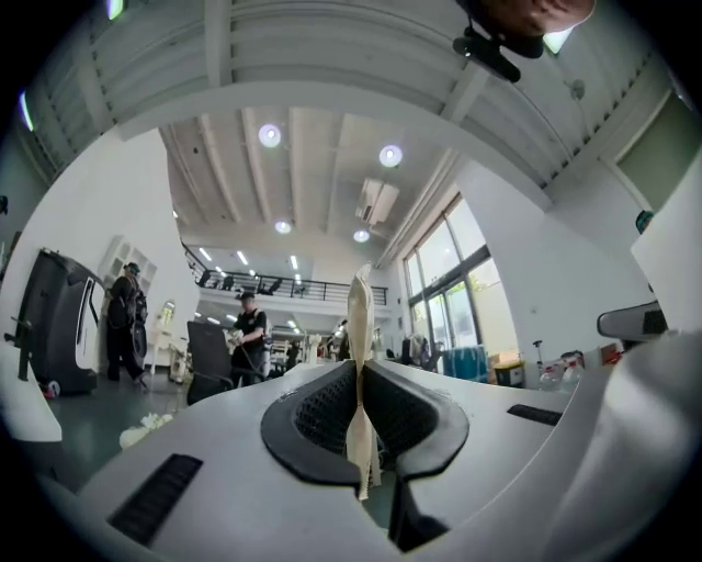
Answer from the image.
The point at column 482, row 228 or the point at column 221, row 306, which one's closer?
the point at column 482, row 228

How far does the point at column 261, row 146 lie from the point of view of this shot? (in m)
3.78 m

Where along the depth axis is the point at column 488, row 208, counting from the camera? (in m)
2.47 m

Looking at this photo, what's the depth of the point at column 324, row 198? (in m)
5.52 m

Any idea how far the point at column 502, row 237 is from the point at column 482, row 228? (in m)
0.54 m

